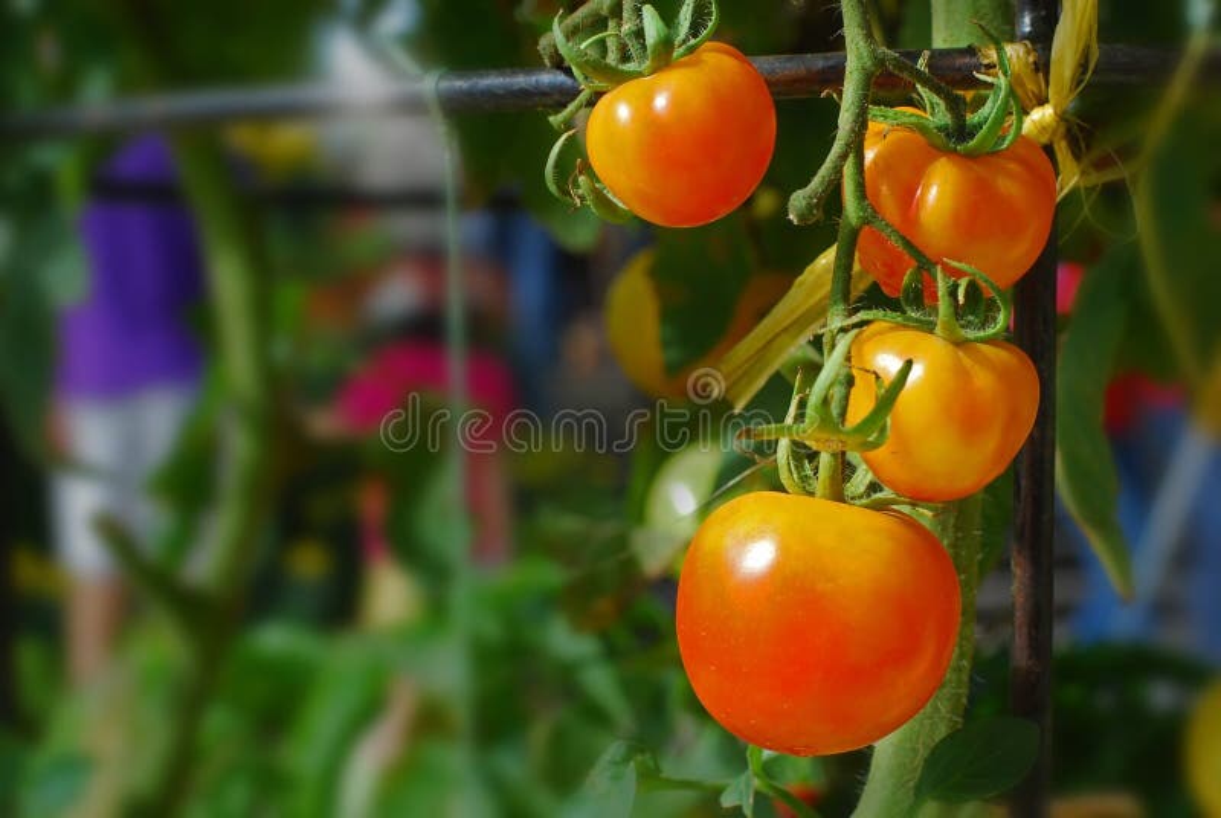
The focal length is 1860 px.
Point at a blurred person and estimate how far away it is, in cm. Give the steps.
Pixel: (119, 382)
Opposite edges: (83, 679), (151, 135)
Apparent size = √((151 − 83)² + (679 − 135)²) = 548 px
Actual size ≈ 122.1 cm
Distance from the camera = focal length × actual size / apparent size = 1860 × 122.1 / 548 = 414.4 cm
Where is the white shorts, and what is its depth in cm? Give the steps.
Pixel: (112, 470)
Opposite edges: (67, 571), (151, 386)
Apparent size = √((151 − 67)² + (571 − 386)²) = 203 px
Actual size ≈ 45.8 cm
Distance from the camera = focal length × actual size / apparent size = 1860 × 45.8 / 203 = 419.6 cm
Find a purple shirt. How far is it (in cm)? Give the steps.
Pixel: (133, 289)
Opposite edges: (118, 396), (154, 136)
Apparent size = √((154 − 118)² + (396 − 136)²) = 262 px
Actual size ≈ 58.2 cm
Distance from the camera = focal length × actual size / apparent size = 1860 × 58.2 / 262 = 413.2 cm
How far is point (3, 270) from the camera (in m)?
2.553
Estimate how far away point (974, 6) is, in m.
1.554
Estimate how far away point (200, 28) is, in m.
2.602
